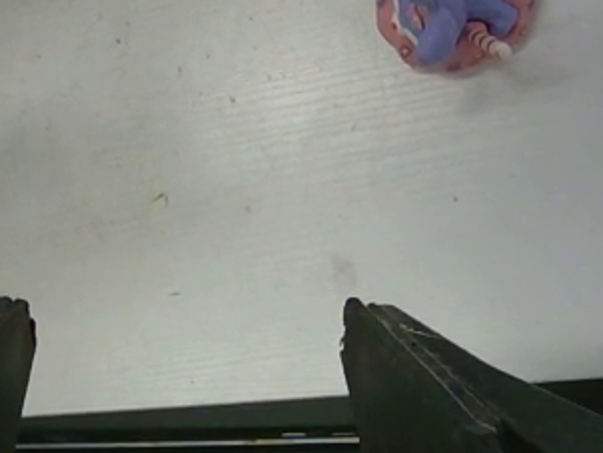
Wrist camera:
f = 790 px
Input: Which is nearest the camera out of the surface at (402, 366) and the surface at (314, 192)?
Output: the surface at (402, 366)
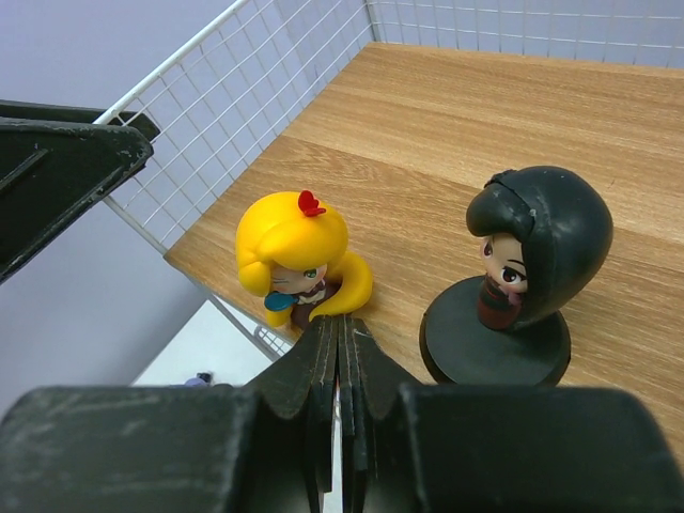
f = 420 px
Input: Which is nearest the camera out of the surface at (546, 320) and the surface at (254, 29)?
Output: the surface at (546, 320)
